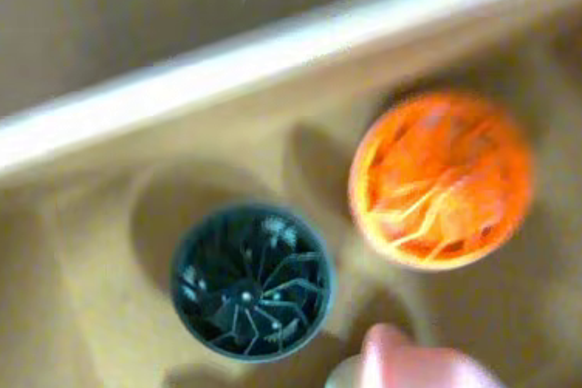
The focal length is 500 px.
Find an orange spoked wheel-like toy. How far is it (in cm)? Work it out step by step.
Pixel: (443, 170)
Edges: (350, 180), (531, 180)
Span in pixels = 531 - 350 = 181 px
Real span ≈ 5.2 cm
Distance = focal length * real span / span in pixels = 500 * 5.2 / 181 = 14.4 cm
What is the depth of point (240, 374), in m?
0.186
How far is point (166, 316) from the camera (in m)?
0.186
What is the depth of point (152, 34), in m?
0.172
